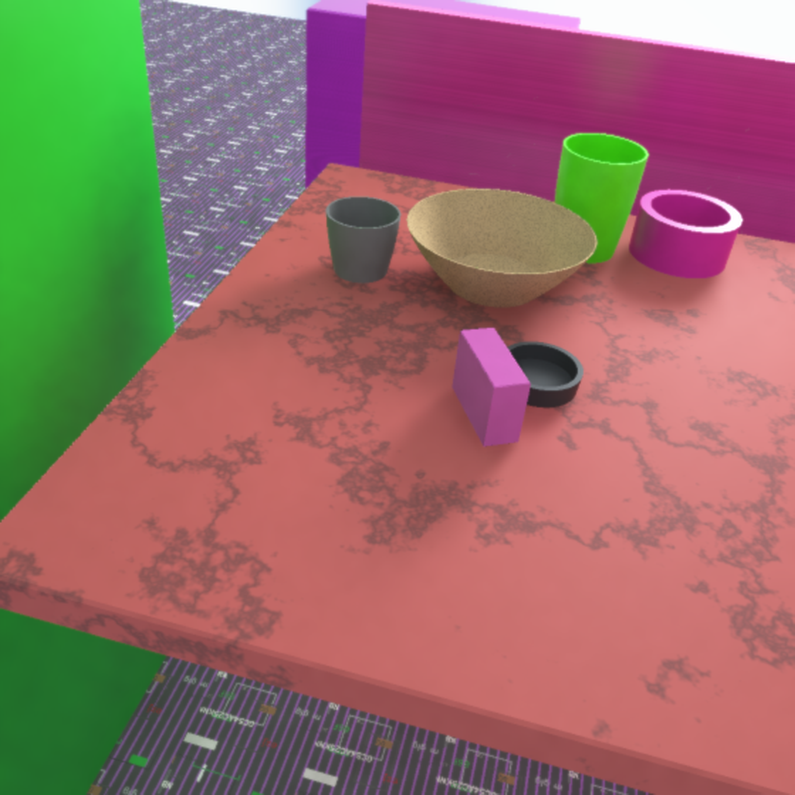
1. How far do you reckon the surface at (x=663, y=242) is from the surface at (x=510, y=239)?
approx. 5.6 inches
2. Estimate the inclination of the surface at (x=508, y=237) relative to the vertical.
approx. 40 deg
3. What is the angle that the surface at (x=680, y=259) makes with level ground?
approx. 90 deg
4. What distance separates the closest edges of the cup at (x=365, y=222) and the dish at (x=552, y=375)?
approx. 5.9 inches
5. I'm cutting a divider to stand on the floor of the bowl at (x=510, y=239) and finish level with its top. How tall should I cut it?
approx. 1.9 inches
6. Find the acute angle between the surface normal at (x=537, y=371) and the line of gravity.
approx. 0 deg
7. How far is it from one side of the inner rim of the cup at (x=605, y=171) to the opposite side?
approx. 2.9 inches
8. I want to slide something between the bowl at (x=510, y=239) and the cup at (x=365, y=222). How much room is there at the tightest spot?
approx. 0.2 inches
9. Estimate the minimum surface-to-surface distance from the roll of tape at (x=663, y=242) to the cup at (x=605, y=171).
approx. 0.5 inches
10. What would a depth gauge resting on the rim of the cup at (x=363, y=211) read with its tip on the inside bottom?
approx. 2.1 inches
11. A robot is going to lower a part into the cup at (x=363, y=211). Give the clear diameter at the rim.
approx. 2.4 inches
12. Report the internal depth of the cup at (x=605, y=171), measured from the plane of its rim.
approx. 3.7 inches
